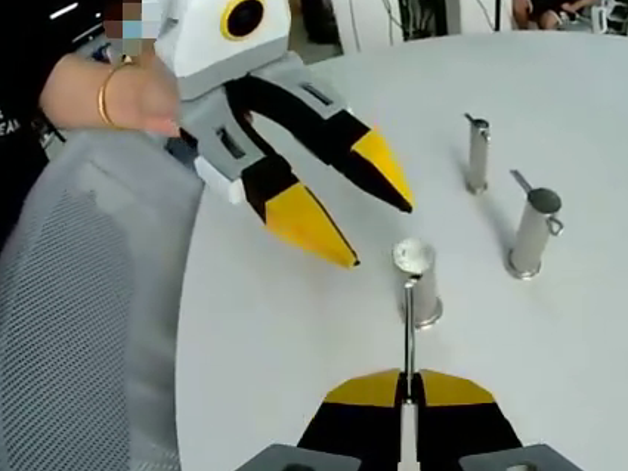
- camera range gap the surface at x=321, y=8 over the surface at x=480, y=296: 101.3 inches
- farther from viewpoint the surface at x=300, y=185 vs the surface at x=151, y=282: the surface at x=151, y=282
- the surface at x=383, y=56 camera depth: 17.7 inches
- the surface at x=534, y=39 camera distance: 15.3 inches
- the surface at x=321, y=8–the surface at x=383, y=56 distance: 123.7 inches
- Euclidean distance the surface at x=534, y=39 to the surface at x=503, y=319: 22.0 inches
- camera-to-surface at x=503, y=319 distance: 6.2 inches
